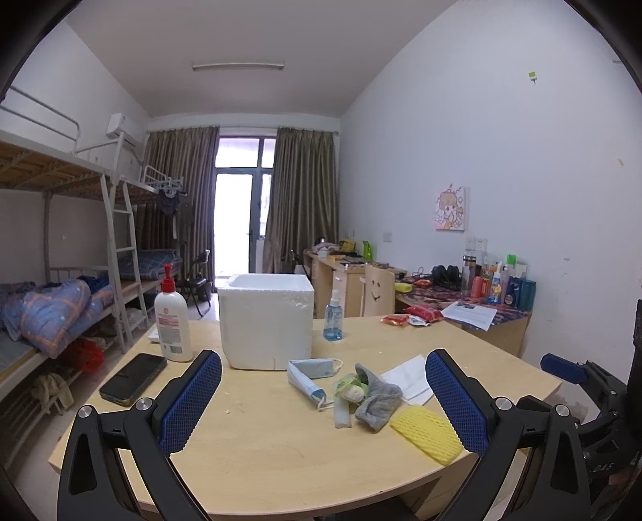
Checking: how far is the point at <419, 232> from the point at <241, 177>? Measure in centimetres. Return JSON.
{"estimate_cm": 303.3}
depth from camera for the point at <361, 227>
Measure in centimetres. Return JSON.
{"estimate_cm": 303.2}
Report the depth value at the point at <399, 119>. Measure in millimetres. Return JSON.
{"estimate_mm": 2004}
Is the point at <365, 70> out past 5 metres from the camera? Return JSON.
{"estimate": false}
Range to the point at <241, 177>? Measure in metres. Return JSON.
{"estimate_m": 3.643}
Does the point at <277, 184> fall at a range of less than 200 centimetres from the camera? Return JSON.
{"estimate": false}
